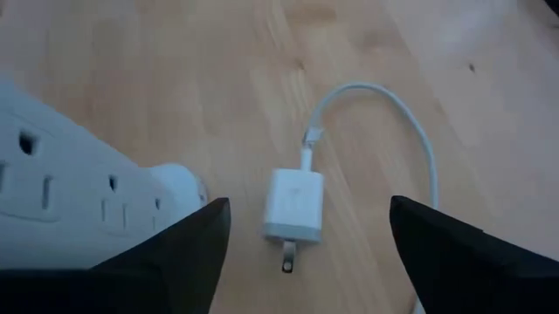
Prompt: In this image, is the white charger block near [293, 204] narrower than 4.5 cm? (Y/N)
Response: Y

